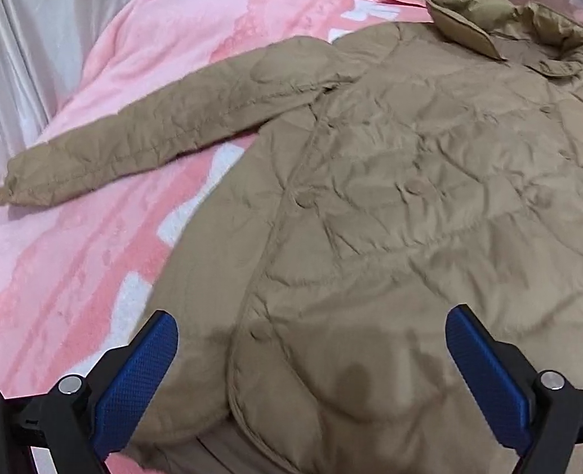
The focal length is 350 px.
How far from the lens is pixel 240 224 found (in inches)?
8.80

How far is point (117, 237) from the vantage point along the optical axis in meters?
0.261

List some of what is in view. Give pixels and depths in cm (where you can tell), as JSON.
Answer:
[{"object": "white satin curtain", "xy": [16, 13]}, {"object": "pink blanket", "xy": [27, 295], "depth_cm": 23.4}, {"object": "tan quilted jacket", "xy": [450, 211], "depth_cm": 21.0}]

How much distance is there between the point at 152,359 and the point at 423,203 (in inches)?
7.47

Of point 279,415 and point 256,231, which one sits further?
point 256,231

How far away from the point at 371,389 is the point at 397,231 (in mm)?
102

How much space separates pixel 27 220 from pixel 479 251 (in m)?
0.410

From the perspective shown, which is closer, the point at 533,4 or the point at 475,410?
the point at 475,410

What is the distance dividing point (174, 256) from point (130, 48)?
42.3 cm

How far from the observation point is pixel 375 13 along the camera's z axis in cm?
47.3

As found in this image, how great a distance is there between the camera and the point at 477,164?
8.91 inches

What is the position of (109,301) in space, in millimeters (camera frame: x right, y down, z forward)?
(-132, 49, 225)

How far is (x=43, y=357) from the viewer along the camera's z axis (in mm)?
198

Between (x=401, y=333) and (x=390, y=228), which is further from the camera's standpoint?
(x=390, y=228)

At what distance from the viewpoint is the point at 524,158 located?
22.2 cm

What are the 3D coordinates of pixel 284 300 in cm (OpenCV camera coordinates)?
(-0.4, 3.6, 19.2)

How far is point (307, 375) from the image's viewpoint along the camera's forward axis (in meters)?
0.158

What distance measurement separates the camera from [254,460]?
0.138 meters
